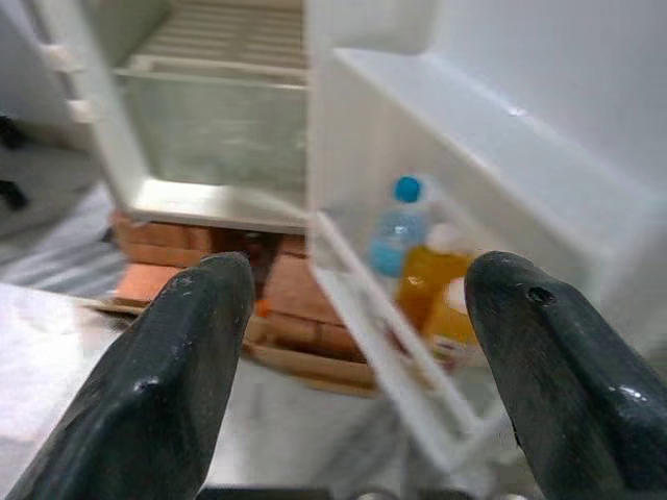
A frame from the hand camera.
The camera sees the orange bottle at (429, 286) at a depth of 16.6in.
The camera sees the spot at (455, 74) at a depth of 13.0in.
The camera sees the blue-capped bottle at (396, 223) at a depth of 17.5in.
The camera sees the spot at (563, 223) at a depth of 9.0in.
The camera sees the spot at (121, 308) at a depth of 33.4in.
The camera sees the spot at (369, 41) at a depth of 14.6in.
